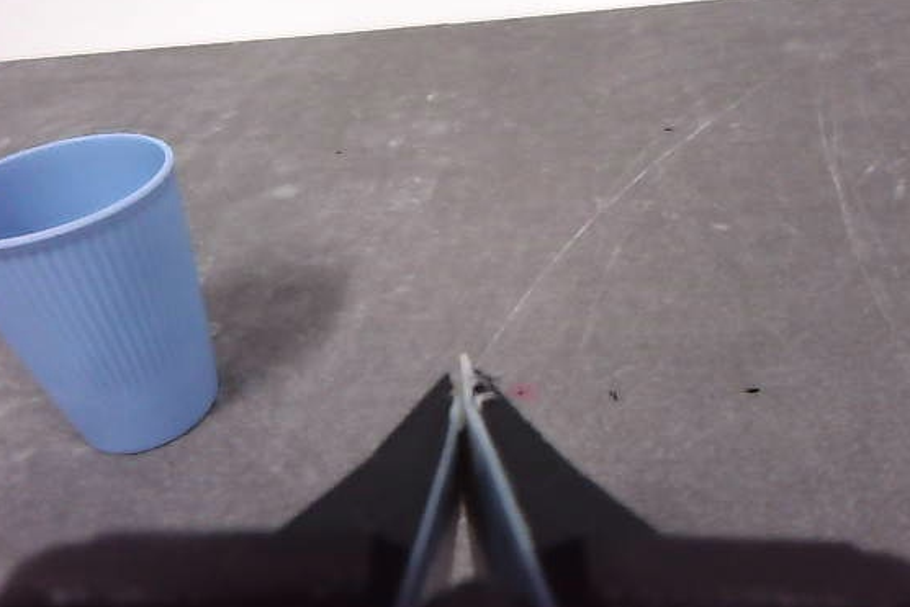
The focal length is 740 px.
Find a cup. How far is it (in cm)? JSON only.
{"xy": [84, 288], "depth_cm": 24.4}
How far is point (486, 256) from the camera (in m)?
0.384
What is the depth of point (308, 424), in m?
0.298
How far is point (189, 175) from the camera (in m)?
0.503
